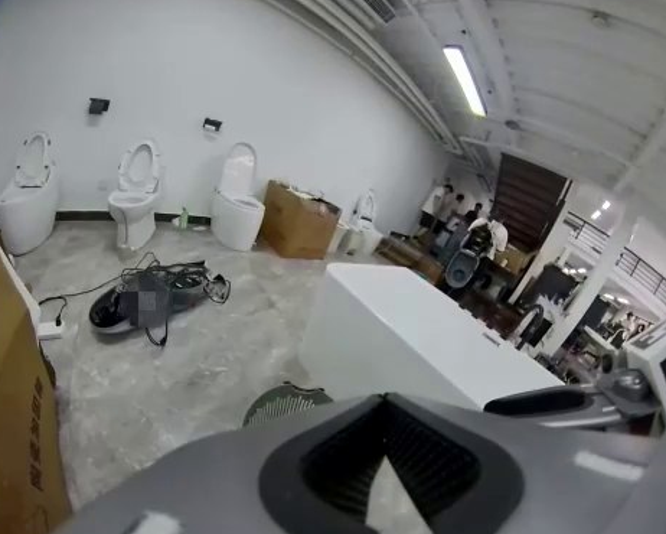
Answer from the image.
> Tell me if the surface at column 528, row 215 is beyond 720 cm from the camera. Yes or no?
no
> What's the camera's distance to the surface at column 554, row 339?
180.9 cm.
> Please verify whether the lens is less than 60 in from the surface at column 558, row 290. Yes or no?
no
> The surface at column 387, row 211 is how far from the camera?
Estimated at 394.9 cm.
